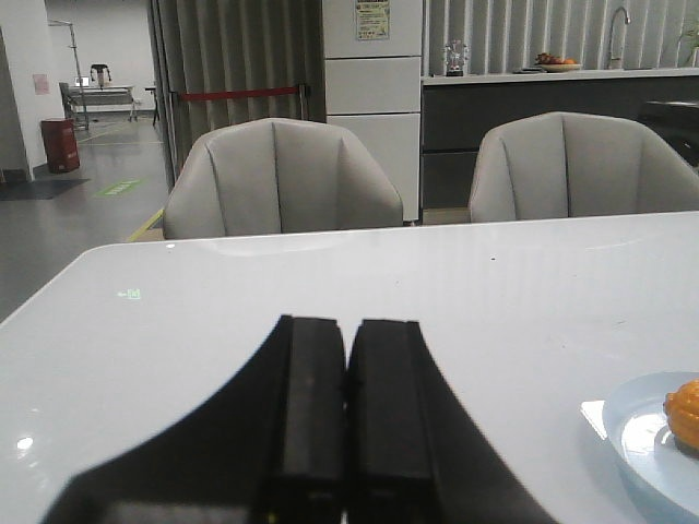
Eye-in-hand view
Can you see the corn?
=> No
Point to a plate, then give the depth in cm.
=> (634, 431), 40 centimetres
